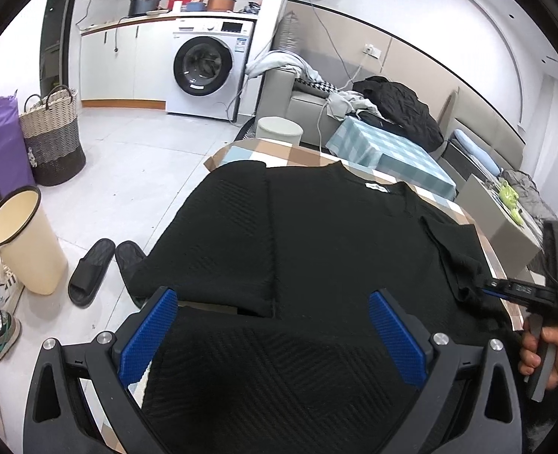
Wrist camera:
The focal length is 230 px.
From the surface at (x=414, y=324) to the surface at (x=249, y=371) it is 13cm.
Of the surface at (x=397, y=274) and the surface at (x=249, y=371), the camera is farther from the surface at (x=397, y=274).
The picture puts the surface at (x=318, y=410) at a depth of 14cm.
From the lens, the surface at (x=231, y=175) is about 36cm away.
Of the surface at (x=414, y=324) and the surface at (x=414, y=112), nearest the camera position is the surface at (x=414, y=324).
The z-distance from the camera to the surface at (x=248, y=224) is 29cm.
